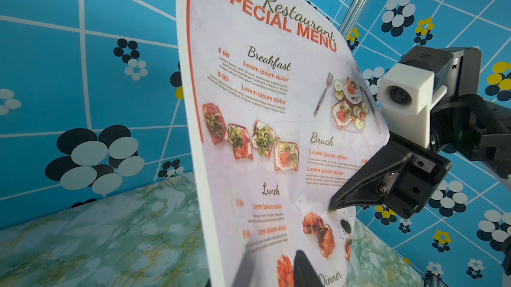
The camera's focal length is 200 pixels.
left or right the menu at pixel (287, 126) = right
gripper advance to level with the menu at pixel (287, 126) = 9.4 cm
